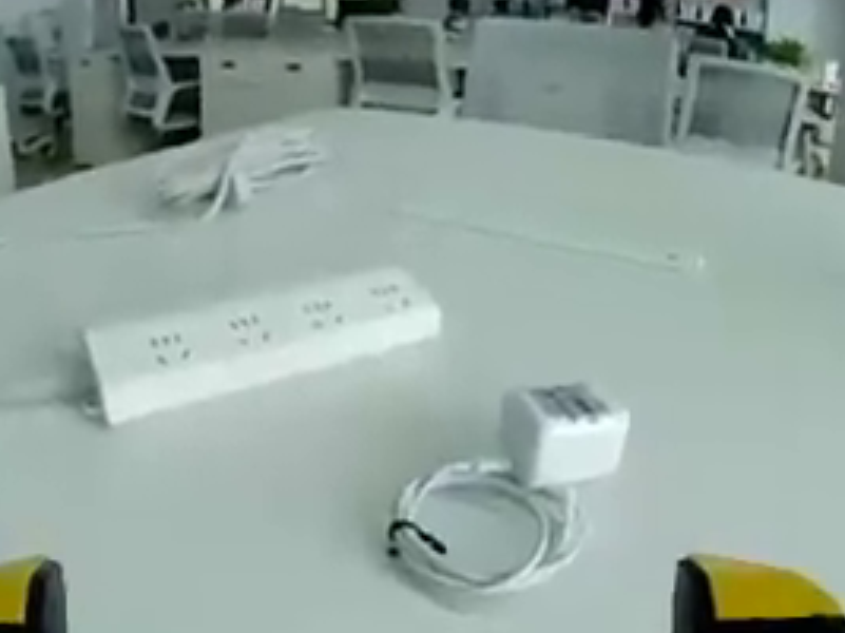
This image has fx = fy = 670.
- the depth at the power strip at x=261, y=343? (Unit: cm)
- Roughly 35.4 centimetres.
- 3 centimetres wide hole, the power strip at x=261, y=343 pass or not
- nope
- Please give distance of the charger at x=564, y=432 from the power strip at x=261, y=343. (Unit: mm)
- I get 169 millimetres.
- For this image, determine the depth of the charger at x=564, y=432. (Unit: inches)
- About 10.3 inches from the camera.
